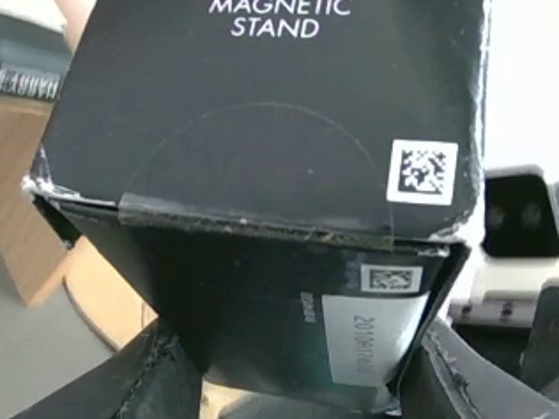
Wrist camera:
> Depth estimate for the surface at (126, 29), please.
0.088 metres.
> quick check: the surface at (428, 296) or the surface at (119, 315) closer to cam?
The nearer one is the surface at (428, 296).
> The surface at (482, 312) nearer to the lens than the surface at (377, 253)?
No
